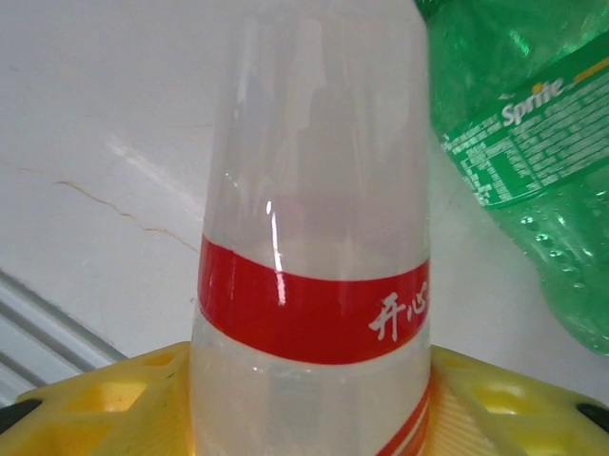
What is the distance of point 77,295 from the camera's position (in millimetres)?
197

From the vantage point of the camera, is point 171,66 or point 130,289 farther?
point 130,289

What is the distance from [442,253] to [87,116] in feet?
0.577

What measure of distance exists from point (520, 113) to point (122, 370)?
119 mm

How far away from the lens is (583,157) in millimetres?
101

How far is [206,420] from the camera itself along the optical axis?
7.0cm

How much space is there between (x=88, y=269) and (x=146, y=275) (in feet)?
0.104

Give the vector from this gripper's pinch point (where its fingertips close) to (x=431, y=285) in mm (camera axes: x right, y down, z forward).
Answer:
(59, -7, 82)

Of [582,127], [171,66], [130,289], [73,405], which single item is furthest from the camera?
[130,289]

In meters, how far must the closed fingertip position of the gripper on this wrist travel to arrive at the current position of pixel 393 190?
0.095

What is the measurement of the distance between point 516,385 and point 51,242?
0.209 meters

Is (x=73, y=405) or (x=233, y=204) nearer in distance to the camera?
(x=73, y=405)

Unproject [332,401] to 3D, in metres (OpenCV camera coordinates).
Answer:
(0.005, 0.029, 0.062)

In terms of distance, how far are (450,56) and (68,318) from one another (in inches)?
8.66

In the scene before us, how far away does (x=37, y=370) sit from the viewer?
211 millimetres

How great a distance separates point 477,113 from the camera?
0.112m

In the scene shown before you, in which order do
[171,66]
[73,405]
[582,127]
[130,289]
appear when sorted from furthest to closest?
[130,289] → [171,66] → [582,127] → [73,405]

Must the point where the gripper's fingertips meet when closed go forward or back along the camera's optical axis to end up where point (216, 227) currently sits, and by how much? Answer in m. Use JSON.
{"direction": "forward", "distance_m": 0.082}

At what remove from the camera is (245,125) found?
16.3cm

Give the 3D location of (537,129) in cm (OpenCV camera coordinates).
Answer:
(6.5, -2.8, 10.3)

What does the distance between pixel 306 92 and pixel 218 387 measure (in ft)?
0.419

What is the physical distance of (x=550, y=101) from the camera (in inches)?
3.97

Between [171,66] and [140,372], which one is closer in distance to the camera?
[140,372]

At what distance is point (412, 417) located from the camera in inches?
2.83

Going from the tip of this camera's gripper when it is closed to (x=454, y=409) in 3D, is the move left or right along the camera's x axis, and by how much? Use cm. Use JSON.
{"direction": "right", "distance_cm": 2.6}

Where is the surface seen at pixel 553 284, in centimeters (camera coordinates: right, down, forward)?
(8.6, 1.9, 12.7)

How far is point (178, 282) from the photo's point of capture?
0.189 m
